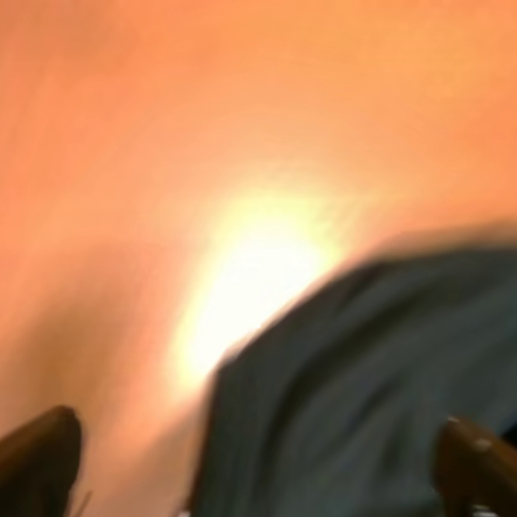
**Can you see if the dark cloth at [476, 334] is left of the fingertips? (Y/N)**
N.

**Is the dark cloth at [476, 334] beyond where the jaws end up after a 6.1 centimetres advance along their pointing direction? (Y/N)**
Y.

